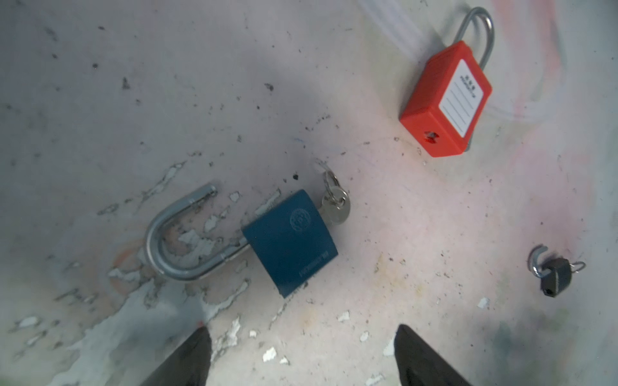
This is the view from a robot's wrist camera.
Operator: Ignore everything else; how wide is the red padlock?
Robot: About 4.2 centimeters.
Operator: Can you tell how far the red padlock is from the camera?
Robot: About 12.0 centimeters.
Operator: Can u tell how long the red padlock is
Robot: About 9.0 centimeters.
